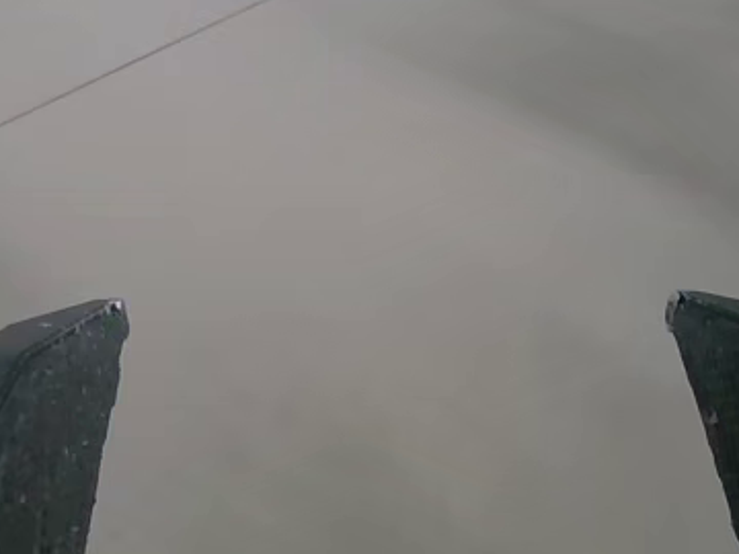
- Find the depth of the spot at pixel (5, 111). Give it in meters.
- 0.310 m
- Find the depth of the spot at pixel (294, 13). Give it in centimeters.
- 35.4 cm
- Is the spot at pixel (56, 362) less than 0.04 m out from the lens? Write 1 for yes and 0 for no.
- 0
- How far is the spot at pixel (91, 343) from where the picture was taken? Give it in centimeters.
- 9.1 cm
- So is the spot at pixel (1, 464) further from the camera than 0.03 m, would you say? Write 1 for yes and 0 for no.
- 1
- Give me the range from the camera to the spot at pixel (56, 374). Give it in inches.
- 3.1 in
